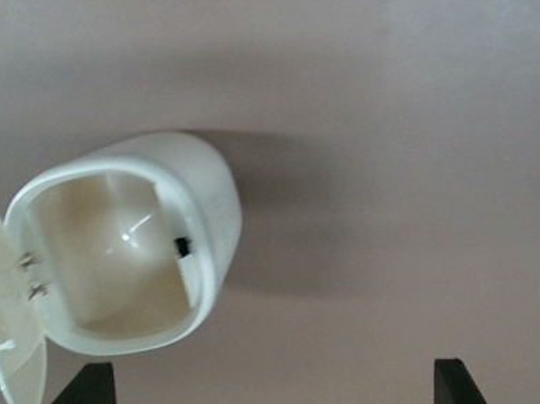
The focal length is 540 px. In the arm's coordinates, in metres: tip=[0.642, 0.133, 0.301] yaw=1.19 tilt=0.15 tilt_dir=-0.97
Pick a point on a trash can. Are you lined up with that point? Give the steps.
Trash can: at (133, 239)
Going straight down, the gripper lands at: (333, 143)
Offset right in the image ~ -0.155 m
Offset up in the image ~ -0.065 m
Image right, in the arm's axes = (cos(yaw), sin(yaw)) = (cos(1.19), sin(1.19)) = (0.372, 0.928)
Image up, in the arm's axes = (-sin(yaw), cos(yaw)) = (-0.928, 0.372)
Move = offset right * image right + offset up * image up = -0.155 * (0.372, 0.928) + (-0.065) * (-0.928, 0.372) = (0.003, -0.168) m
Goal = tip + move = (0.642, 0.133) + (0.003, -0.168) = (0.645, -0.035) m
Length of the move = sqrt(0.003**2 + (-0.168)**2) = 0.168 m
Lined up (within 0.02 m)? 0.168 >= 0.02, so no
